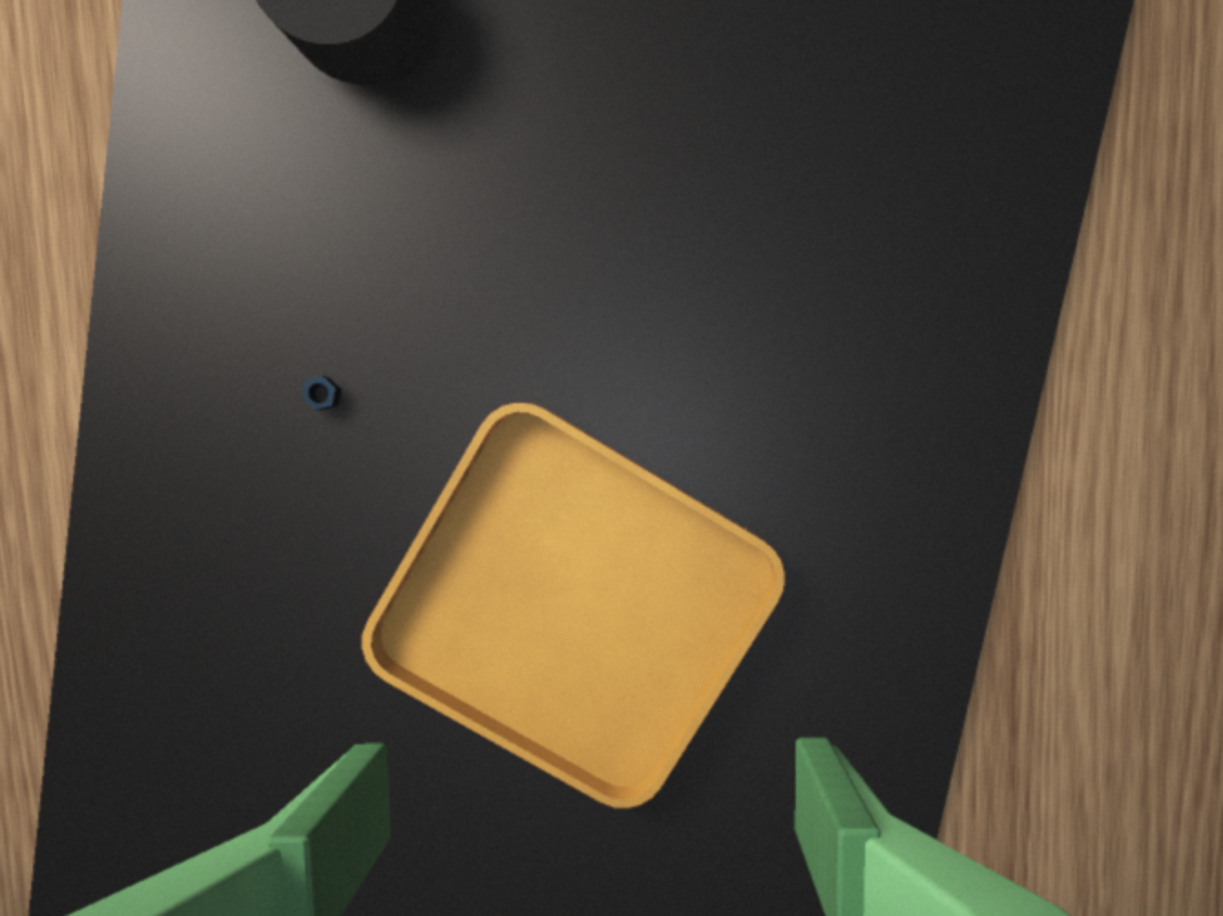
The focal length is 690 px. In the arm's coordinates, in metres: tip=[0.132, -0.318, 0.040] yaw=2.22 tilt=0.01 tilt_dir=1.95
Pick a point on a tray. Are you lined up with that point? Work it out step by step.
Tray: pixel (572, 606)
Going straight down, the gripper lands at: (620, 599)
Gap right in the picture ≈ -0.015 m
Gap up in the picture ≈ -0.002 m
Picture right, in the arm's axes = (cos(yaw), sin(yaw)) = (cos(2.22), sin(2.22)) = (-0.605, 0.797)
Picture up, in the arm's axes = (-sin(yaw), cos(yaw)) = (-0.797, -0.605)
Move = gap right · picture right + gap up · picture up = -0.015 · (-0.605, 0.797) + (-0.002) · (-0.797, -0.605) = (0.011, -0.011) m
Goal = tip + move = (0.132, -0.318) + (0.011, -0.011) = (0.143, -0.329) m
Distance to move = √(0.011² + (-0.011)²) = 0.016 m
Lined up (within 0.02 m)? 0.016 < 0.02, so yes
